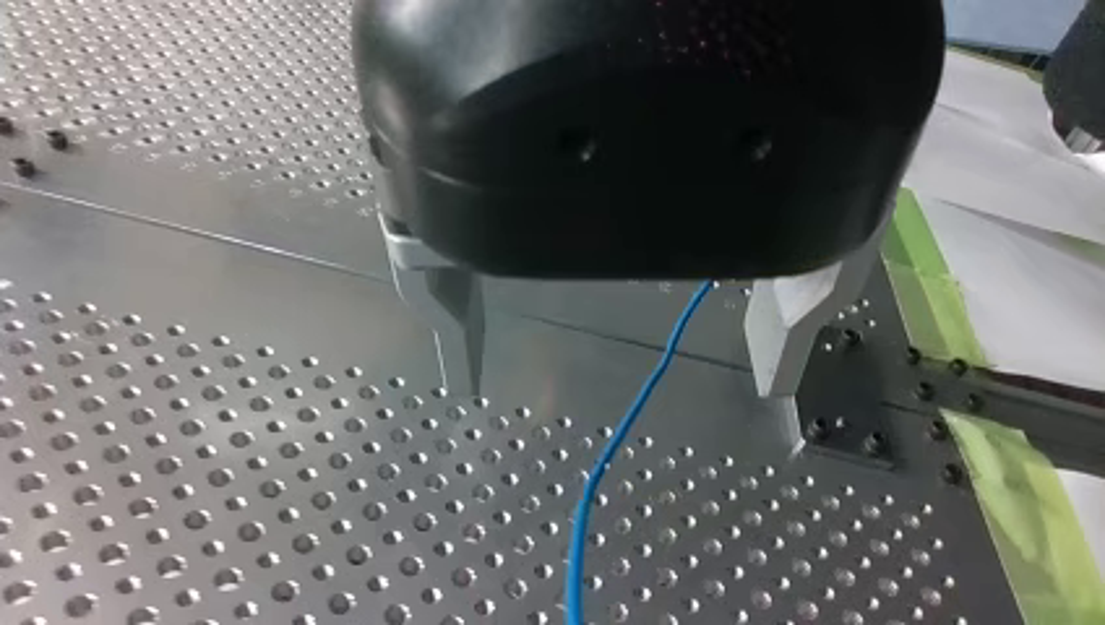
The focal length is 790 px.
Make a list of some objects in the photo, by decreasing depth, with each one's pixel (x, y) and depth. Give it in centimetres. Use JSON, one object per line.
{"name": "white paper sheet", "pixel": [989, 144], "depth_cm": 79.0}
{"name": "white paper sheet", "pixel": [1035, 300], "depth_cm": 55.8}
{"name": "green tape", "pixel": [929, 298], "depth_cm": 52.6}
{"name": "black screw", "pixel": [874, 444], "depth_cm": 39.6}
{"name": "black screw", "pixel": [819, 428], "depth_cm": 39.2}
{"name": "green tape", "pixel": [1033, 524], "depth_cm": 38.8}

